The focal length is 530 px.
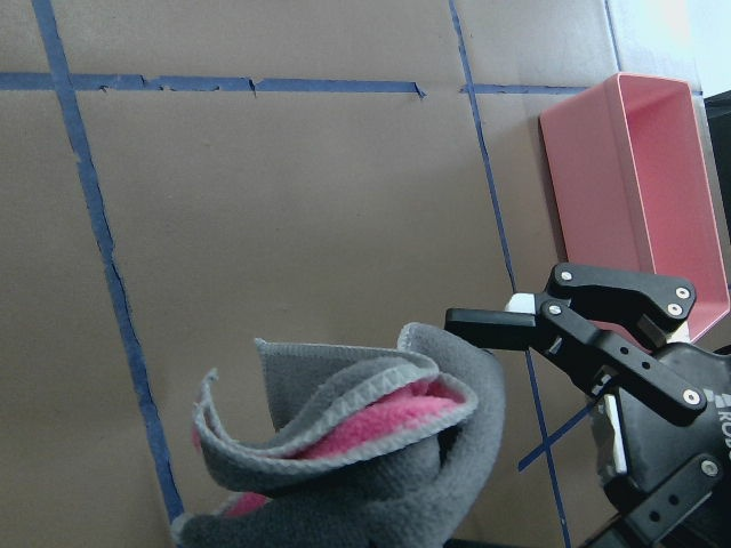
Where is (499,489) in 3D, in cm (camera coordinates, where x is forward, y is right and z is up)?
(52.5, 13.2, -21.0)

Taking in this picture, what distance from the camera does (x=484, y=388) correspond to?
0.551 feet

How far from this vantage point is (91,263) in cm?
30.5

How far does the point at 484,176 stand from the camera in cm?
56.3

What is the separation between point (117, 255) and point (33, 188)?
0.181ft

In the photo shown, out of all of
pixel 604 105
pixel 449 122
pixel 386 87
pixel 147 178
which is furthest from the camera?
pixel 604 105

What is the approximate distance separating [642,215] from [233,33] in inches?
17.70

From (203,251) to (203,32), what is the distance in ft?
0.50

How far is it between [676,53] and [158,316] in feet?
3.63

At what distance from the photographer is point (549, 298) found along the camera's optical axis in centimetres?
22.0

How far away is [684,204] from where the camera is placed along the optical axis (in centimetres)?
75.0

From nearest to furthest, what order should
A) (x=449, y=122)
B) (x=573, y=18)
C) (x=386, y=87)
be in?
(x=386, y=87) < (x=449, y=122) < (x=573, y=18)

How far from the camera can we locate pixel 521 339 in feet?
0.70

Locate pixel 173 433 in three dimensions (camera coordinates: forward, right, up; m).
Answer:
(0.325, -0.118, -0.096)

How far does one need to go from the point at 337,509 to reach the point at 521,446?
0.47 meters

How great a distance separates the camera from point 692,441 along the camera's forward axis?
18.6 cm

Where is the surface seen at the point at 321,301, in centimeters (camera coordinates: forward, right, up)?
(40.8, -3.4, -1.9)

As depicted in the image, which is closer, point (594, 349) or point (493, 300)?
point (594, 349)

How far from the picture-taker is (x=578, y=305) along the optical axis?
0.756ft

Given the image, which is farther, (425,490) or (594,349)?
(594,349)

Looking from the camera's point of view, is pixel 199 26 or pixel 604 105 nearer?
pixel 199 26

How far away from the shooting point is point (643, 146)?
771 mm

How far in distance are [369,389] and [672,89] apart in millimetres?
769
